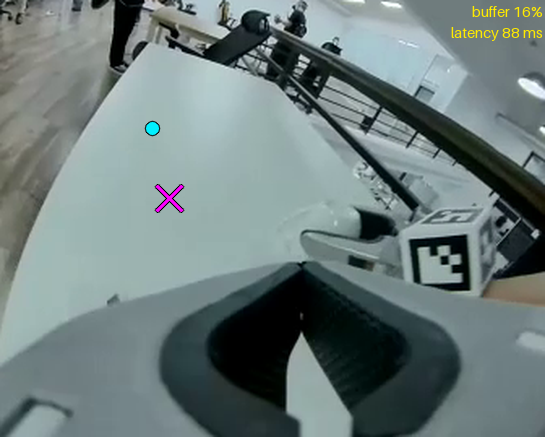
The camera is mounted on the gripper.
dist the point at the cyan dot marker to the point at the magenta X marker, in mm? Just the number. 177
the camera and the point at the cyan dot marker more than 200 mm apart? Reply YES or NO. YES
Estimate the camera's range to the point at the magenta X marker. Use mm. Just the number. 327
